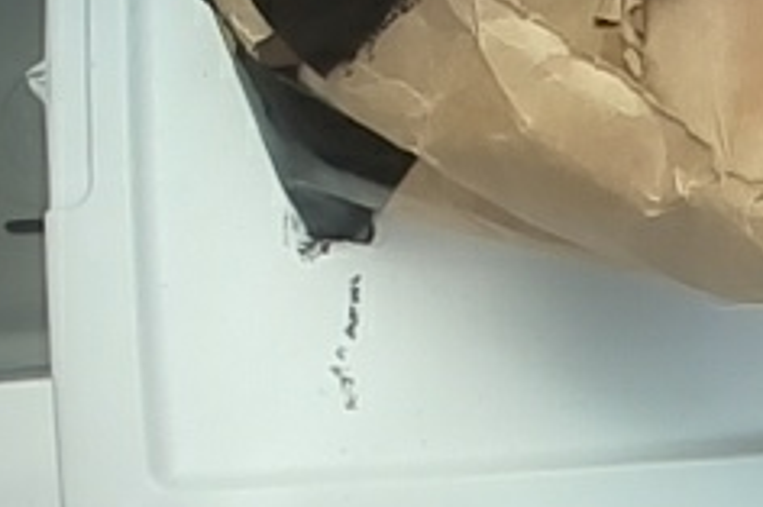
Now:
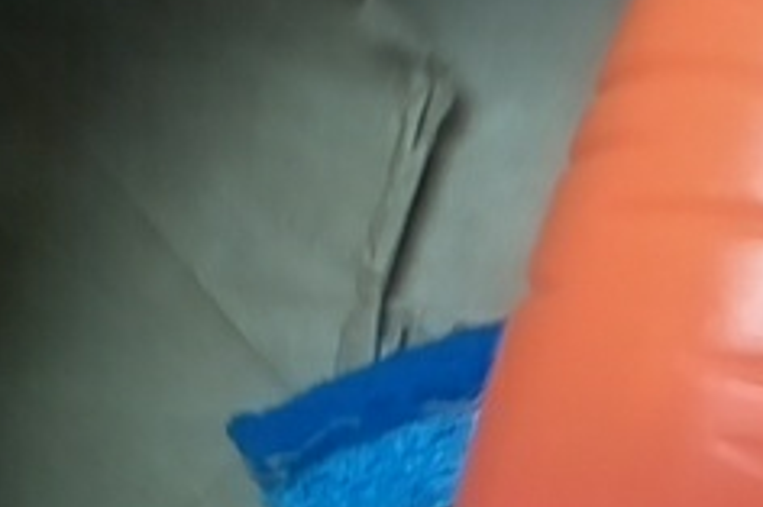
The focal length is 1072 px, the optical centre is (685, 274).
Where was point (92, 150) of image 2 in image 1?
out of view
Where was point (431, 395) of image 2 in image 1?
out of view
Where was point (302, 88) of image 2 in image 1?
out of view
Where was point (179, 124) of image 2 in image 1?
out of view
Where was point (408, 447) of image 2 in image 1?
out of view
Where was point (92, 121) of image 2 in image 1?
out of view
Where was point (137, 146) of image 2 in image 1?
out of view
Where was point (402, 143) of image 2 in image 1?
out of view
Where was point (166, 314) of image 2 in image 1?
out of view
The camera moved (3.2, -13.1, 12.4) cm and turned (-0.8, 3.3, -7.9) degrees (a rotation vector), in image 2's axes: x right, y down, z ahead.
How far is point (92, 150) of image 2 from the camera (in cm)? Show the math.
Same point in image 1: out of view, so can't triangulate
Depth by eye ≈ 17.1 cm
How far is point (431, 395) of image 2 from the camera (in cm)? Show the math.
Same point in image 1: out of view, so can't triangulate
Depth by eye ≈ 14.3 cm
